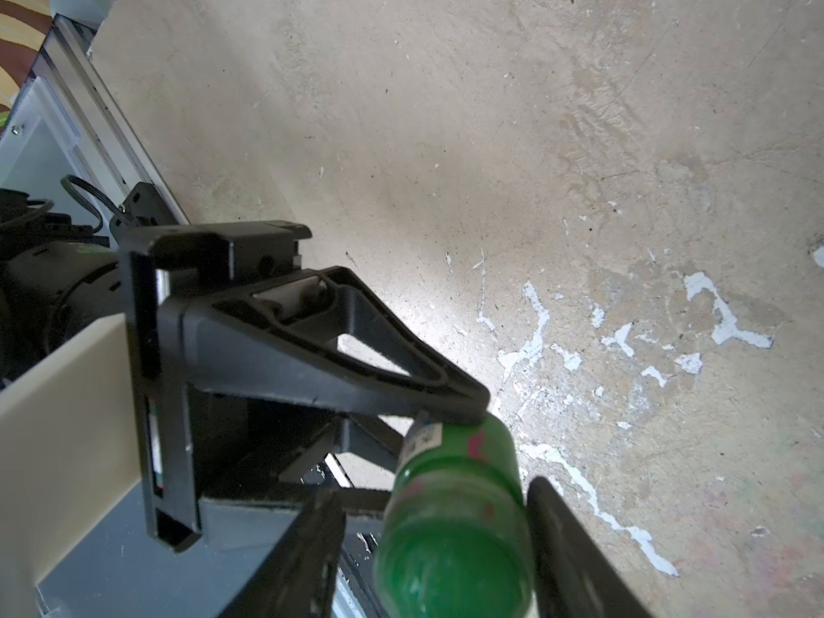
In this picture, how far from the camera is the lid? The lid sits about 0.074 meters away.
Give the horizontal offset in the image from the fingertips to the lid. Probably 0.004 meters to the right.
